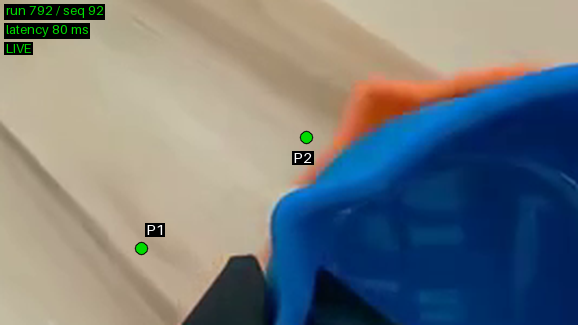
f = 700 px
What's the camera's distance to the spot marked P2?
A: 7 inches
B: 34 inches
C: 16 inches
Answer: A
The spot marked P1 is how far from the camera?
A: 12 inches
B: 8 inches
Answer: B
